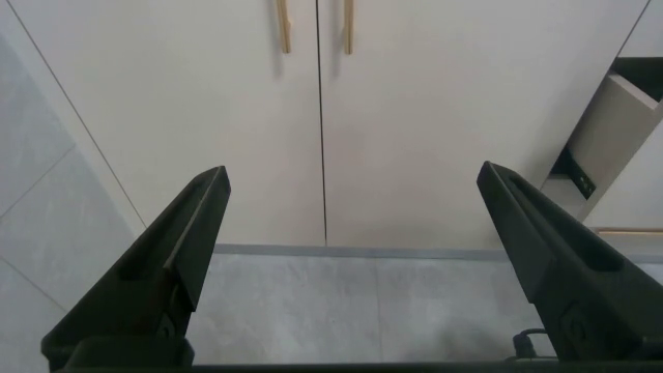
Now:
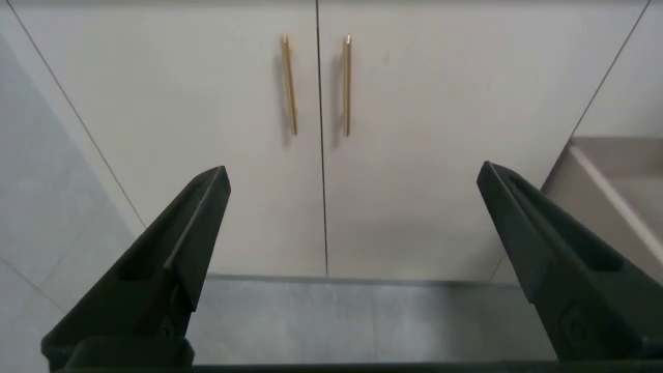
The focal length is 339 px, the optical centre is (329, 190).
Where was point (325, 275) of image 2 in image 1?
[324, 244]
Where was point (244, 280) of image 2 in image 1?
[236, 254]
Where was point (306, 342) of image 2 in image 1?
[303, 319]
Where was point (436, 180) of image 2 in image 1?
[451, 124]
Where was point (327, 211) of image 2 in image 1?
[326, 165]
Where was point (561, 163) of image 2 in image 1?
[596, 101]
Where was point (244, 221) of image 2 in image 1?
[232, 178]
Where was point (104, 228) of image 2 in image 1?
[70, 183]
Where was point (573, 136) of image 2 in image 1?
[615, 62]
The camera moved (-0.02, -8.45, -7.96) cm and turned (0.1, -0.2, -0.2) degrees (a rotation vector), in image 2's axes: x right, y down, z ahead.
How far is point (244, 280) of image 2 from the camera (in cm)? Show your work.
Match in image 1: (236, 254)
Lens distortion: small
Corrected for the turn = (236, 254) rotated by (-0.1, 0.2, 0.2) degrees = (237, 254)
Parallax in y = 254 − 280 = -26 px
Pixels from centre = 254 − 190 = 64 px
Depth = (focal length × move down − pixels from centre × move ahead) ÷ parallax = (339 × (-8.45) − 64 × (-7.96)) ÷ (-26) = (-2864.55 − (-509.44)) ÷ (-26) = -2355.11 ÷ (-26) = 90.6 cm
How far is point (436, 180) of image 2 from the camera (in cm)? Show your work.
Match in image 1: (451, 124)
Lens distortion: small
Corrected for the turn = (451, 124) rotated by (-0.1, 0.2, 0.2) degrees = (453, 125)
Parallax in y = 125 − 180 = -55 px
Pixels from centre = 125 − 190 = -65 px
Depth = (focal length × move down − pixels from centre × move ahead) ÷ parallax = (339 × (-8.45) − (-65) × (-7.96)) ÷ (-55) = (-2864.55 − 517.4) ÷ (-55) = -3381.95 ÷ (-55) = 61.5 cm
